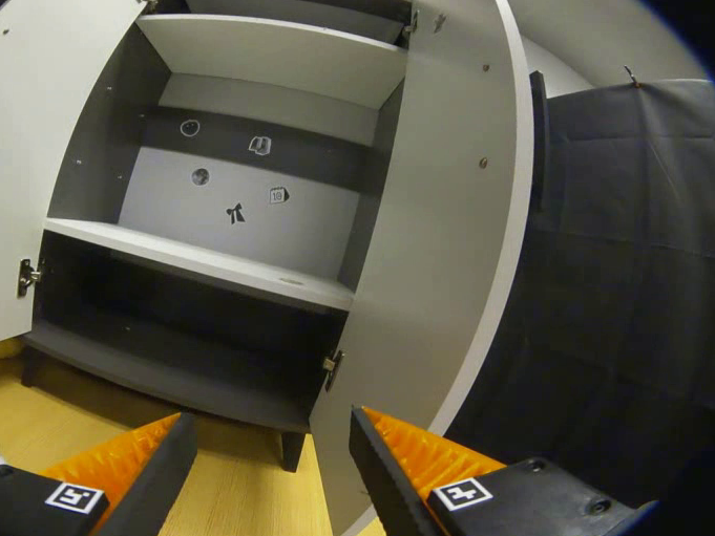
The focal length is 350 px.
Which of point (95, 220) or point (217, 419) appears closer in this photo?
point (95, 220)

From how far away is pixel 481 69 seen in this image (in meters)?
0.229

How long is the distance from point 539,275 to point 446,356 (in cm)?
96.7

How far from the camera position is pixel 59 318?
0.429 m

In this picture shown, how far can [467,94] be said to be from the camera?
255 millimetres

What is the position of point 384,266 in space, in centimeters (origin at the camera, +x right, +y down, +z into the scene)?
(3.1, -0.1, 38.1)

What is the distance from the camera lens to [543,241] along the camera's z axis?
40.35 inches

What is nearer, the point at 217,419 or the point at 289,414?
the point at 289,414

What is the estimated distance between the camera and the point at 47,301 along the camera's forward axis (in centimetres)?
37.8

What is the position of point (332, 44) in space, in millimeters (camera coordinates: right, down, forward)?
(-10, -420, 447)

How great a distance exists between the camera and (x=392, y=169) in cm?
43.4

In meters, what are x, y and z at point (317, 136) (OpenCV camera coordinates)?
(-0.070, -0.310, 0.653)

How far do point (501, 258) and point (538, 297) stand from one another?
37.68 inches

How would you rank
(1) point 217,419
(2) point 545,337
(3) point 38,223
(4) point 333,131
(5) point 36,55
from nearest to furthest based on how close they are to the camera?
(5) point 36,55, (3) point 38,223, (1) point 217,419, (4) point 333,131, (2) point 545,337

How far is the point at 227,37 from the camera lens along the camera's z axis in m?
0.434

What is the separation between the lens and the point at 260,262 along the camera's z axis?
656mm

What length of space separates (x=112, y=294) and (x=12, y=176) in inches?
17.79

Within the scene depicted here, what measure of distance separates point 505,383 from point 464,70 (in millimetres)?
1037

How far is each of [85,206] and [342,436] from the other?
1.906 feet

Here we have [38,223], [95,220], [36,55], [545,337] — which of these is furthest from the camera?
[545,337]

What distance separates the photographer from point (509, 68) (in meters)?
0.188

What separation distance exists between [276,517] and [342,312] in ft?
1.266

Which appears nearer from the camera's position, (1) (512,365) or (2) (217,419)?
(2) (217,419)
